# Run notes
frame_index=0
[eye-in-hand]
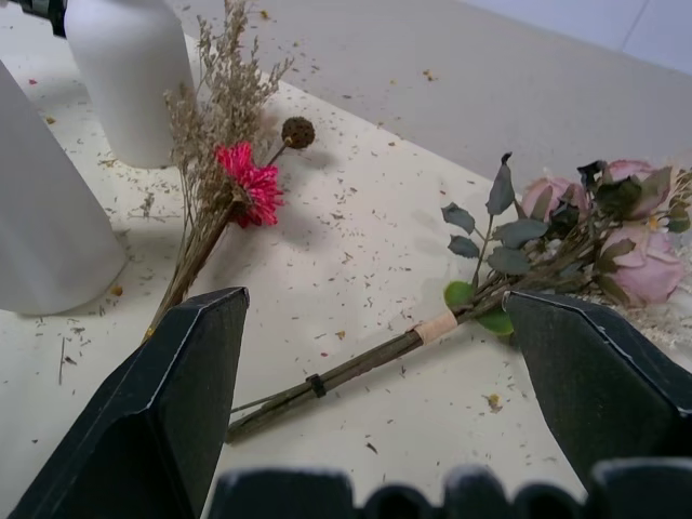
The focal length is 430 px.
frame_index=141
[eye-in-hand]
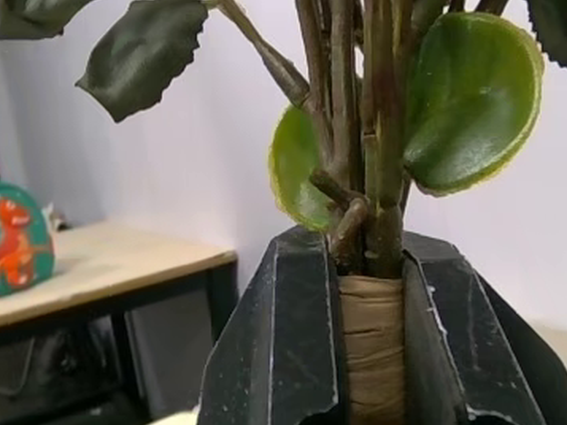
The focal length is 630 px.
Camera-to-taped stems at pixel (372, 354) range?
3.2 inches

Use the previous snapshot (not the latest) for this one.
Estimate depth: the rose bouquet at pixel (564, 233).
10.5 inches

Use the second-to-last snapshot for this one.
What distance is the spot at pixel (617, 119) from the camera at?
19.2 inches

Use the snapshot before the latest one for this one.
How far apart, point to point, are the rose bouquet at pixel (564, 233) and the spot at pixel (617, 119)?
12.6 inches

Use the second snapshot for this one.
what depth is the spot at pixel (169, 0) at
4.5 inches

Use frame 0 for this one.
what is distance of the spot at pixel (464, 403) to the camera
9.7 inches

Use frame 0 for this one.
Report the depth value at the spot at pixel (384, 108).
17.5 inches

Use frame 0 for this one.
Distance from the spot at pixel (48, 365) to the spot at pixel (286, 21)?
20.1 inches

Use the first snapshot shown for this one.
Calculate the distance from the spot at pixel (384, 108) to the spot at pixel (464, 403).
12.3 inches

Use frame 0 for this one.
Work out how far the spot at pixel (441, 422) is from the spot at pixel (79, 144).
14.1 inches

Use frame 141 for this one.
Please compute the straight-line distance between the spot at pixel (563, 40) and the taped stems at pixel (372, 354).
2.4 inches

